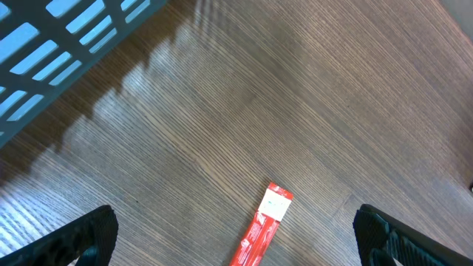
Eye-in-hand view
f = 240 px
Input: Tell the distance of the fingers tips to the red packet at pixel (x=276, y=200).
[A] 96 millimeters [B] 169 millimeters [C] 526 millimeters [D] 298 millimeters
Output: B
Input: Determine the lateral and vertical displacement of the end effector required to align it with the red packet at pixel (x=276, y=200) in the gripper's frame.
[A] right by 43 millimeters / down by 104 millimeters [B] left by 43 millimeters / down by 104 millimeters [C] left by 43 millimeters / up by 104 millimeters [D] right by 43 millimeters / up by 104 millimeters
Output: A
